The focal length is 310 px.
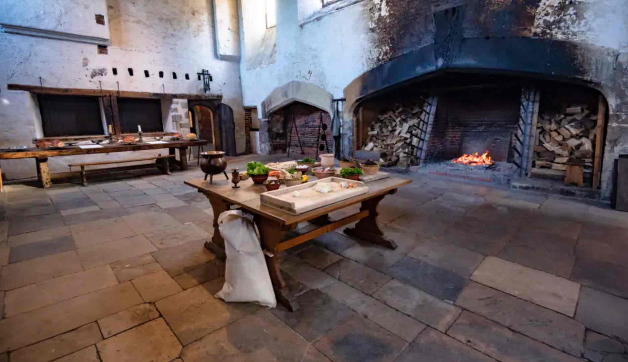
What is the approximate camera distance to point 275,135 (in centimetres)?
1004

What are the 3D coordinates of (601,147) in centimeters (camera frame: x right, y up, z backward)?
(420, 49, -454)

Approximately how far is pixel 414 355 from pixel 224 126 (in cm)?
915

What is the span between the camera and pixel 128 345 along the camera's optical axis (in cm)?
187

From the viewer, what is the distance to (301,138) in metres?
9.73

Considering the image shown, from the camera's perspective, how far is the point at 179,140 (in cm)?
725

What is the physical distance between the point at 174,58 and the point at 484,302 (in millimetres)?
9136

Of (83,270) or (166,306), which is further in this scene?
(83,270)

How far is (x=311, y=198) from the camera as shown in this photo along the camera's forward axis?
2326 millimetres

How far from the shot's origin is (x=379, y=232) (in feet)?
10.6

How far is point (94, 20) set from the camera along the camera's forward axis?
7012 millimetres

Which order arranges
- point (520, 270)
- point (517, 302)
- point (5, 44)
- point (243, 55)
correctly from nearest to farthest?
1. point (517, 302)
2. point (520, 270)
3. point (5, 44)
4. point (243, 55)

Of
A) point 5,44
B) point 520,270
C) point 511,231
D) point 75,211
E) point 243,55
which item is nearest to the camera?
point 520,270

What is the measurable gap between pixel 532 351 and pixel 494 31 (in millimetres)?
4910

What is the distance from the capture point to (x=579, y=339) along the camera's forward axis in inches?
73.6

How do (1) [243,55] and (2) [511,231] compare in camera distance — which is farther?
(1) [243,55]

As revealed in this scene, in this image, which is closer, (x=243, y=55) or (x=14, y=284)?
(x=14, y=284)

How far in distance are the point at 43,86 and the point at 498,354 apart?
29.6 ft

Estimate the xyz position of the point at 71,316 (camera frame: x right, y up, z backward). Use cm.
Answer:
(-167, -94, -215)

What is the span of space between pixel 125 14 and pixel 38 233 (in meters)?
6.35

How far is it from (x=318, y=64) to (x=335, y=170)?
5.31m

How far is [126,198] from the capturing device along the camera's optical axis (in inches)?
201

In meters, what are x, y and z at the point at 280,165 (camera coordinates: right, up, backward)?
(-0.39, 0.19, -3.64)
